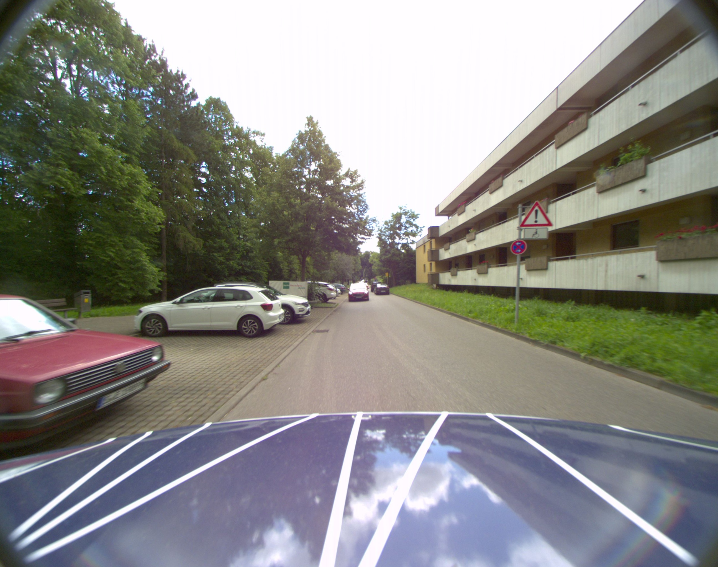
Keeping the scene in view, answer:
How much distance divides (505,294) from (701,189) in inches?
499

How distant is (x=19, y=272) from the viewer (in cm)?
1397

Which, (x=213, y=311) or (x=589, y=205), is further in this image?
(x=589, y=205)

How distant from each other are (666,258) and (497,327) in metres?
5.15

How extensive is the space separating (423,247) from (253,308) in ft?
106

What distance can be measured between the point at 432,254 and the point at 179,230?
24.3 metres

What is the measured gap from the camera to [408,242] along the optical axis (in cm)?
4427

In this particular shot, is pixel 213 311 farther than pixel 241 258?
No

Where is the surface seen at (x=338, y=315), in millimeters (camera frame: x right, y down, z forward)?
(-1169, 1551, 13274)

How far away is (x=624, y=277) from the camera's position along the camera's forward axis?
8582 mm

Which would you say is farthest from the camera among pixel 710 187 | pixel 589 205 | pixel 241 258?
pixel 241 258

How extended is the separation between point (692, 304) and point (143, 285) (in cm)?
2829

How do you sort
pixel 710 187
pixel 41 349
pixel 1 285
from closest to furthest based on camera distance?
pixel 41 349 → pixel 710 187 → pixel 1 285

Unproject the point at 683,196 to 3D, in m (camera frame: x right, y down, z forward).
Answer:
(8.94, -2.49, 6.97)

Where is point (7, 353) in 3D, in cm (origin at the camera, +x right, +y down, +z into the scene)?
(-365, 69, 260)

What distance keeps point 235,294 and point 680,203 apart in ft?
47.0

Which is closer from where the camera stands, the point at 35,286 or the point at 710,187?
the point at 710,187

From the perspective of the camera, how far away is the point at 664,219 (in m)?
8.65

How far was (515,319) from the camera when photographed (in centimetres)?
767

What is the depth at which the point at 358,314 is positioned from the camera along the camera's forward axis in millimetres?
13292

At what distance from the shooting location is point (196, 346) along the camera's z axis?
21.9ft

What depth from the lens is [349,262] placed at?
1816 inches

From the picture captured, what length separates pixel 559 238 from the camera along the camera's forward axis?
13864 millimetres
